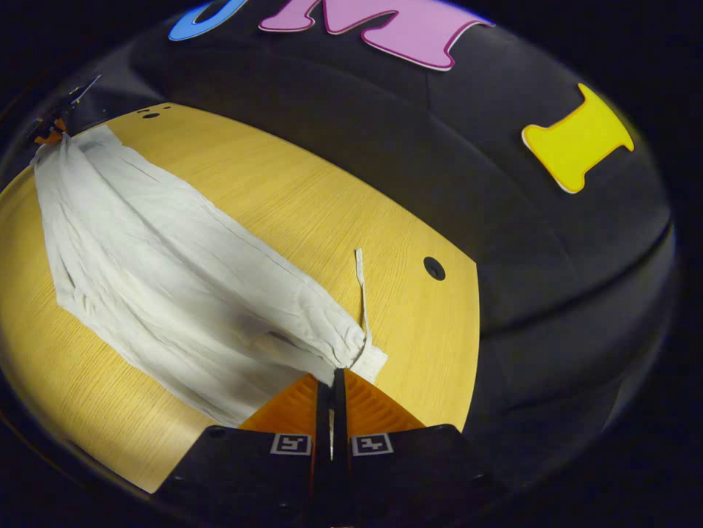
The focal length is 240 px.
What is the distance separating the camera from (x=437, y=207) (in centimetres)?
43.5

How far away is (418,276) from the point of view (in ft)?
1.180

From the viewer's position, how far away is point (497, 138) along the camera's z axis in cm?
26.7

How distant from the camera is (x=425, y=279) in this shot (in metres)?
0.365

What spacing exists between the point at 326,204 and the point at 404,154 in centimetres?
17.7

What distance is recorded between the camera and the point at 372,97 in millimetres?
291

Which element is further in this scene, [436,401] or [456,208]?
[456,208]

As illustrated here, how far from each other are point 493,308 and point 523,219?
10.15 inches

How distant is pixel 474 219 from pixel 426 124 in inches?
8.92

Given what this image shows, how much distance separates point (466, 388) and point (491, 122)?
1.482 feet

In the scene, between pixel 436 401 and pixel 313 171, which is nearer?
pixel 436 401

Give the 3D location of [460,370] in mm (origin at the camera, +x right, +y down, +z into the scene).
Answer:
(163, 172, 281)

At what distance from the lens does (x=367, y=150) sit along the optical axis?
0.392 meters

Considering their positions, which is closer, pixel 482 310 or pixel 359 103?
pixel 359 103

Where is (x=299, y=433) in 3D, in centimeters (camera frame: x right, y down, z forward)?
(-1.8, 7.6, 6.8)

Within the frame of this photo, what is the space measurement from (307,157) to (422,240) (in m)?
0.297

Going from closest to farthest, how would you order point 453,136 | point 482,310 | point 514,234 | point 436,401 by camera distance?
point 436,401 < point 453,136 < point 514,234 < point 482,310

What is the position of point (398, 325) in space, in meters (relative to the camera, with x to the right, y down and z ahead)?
(0.061, 0.087, 0.281)

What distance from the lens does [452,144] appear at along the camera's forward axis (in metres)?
0.314

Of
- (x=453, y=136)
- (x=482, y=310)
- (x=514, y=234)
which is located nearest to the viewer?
(x=453, y=136)

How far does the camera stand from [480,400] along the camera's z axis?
1.367 feet

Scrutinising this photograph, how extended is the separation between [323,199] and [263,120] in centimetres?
27.7

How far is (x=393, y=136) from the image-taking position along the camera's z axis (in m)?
0.345
